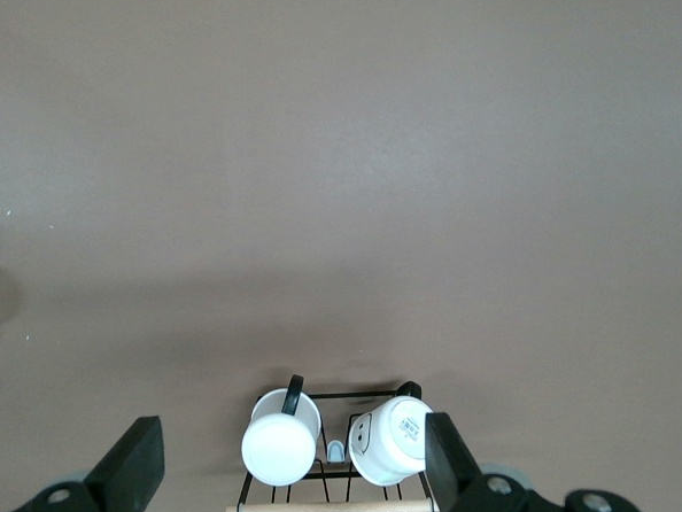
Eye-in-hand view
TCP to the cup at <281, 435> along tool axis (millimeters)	327
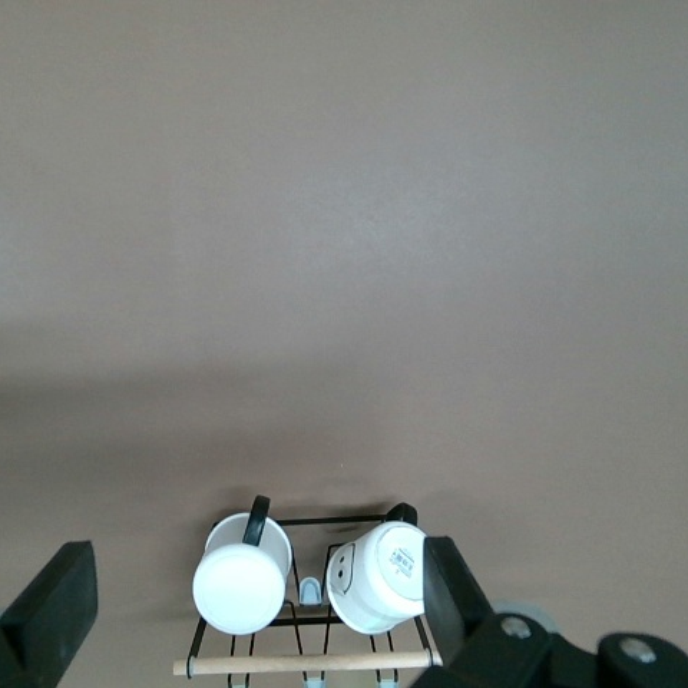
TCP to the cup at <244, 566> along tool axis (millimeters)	328
